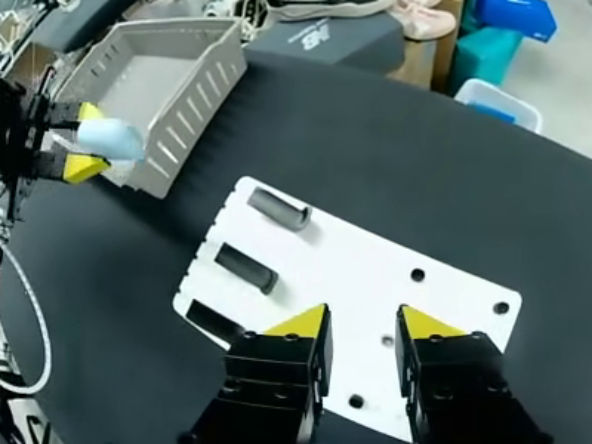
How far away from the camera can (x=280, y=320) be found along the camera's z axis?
268mm

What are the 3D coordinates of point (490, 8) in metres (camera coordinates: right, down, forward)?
(0.659, -0.768, 0.757)

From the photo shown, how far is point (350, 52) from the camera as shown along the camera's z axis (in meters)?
0.53

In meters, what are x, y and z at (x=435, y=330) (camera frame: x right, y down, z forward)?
(0.043, 0.036, 0.088)

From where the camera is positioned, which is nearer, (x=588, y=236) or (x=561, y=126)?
(x=588, y=236)

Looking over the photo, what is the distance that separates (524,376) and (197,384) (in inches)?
12.12

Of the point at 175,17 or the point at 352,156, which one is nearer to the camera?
the point at 352,156

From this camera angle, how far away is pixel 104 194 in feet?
1.29

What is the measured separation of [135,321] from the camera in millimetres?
316

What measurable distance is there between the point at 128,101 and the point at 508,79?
4.927 feet

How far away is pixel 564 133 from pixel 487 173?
1.23 m

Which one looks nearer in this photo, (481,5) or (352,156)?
(352,156)

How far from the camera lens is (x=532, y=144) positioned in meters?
0.26

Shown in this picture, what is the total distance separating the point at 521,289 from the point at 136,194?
0.45 meters

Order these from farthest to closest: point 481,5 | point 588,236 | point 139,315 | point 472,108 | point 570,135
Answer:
1. point 570,135
2. point 481,5
3. point 139,315
4. point 472,108
5. point 588,236

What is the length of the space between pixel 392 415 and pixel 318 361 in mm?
188

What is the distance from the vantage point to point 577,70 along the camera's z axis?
1.00 meters

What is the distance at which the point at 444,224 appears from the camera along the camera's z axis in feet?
0.86

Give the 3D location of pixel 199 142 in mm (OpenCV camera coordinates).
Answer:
(-125, -95, 372)

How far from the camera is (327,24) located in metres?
0.56

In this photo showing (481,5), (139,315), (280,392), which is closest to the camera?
(280,392)

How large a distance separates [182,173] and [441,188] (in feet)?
0.96

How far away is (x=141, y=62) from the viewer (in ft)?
1.61
